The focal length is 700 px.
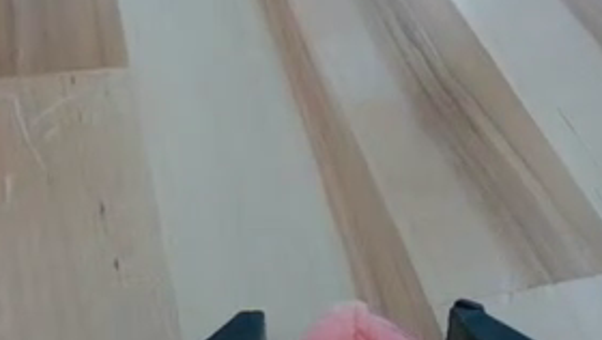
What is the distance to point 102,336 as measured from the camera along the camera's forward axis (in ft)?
0.379

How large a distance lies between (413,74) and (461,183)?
0.036m

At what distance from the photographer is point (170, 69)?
0.165 metres

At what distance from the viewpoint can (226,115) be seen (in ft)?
0.514

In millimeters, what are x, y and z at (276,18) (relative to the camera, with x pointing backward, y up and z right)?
(-184, 39, -7)

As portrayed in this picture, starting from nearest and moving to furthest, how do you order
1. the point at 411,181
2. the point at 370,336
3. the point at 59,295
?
the point at 370,336 < the point at 59,295 < the point at 411,181

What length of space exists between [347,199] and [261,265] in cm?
2.5

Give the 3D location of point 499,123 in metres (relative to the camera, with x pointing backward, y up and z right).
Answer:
(-0.166, 0.011, 0.047)

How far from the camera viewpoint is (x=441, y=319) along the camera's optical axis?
0.414 ft

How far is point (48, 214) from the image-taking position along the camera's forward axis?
5.19 inches

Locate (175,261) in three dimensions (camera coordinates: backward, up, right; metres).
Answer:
(-0.128, -0.017, -0.023)

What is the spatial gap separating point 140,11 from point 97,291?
84 mm

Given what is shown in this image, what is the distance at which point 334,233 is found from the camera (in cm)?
13.7

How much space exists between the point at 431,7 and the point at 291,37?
43mm

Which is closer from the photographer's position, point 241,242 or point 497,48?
point 241,242

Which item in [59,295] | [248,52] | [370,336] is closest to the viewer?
[370,336]

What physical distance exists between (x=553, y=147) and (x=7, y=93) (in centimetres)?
12.4

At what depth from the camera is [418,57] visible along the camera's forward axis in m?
0.180

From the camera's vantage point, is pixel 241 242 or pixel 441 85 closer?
pixel 241 242

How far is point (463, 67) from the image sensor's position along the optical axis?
0.587 ft

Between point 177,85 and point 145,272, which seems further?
point 177,85

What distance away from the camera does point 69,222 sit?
131mm
